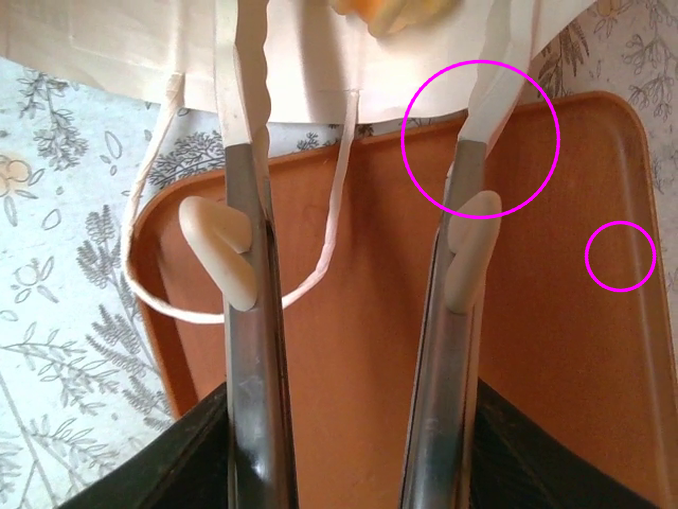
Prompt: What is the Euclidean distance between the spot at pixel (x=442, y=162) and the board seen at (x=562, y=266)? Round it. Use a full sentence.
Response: A straight line from the spot at pixel (x=442, y=162) to the board seen at (x=562, y=266) would be 9 cm long.

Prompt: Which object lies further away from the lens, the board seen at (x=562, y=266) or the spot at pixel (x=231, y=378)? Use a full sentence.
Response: Of the two, the board seen at (x=562, y=266) and the spot at pixel (x=231, y=378), the farther is the board seen at (x=562, y=266).

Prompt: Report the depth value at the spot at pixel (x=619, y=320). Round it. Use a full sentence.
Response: In camera coordinates, the spot at pixel (x=619, y=320) has a depth of 24 cm.

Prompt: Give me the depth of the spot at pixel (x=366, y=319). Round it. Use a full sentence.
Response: From the look of it, the spot at pixel (x=366, y=319) is 20 cm from the camera.

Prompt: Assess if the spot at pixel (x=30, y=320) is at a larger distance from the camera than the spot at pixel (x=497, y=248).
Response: No.

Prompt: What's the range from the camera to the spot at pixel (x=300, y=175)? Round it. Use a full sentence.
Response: The camera's distance to the spot at pixel (x=300, y=175) comes out to 18 cm.

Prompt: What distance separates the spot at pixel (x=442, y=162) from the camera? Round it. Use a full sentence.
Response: The camera sees the spot at pixel (x=442, y=162) at a depth of 20 cm.

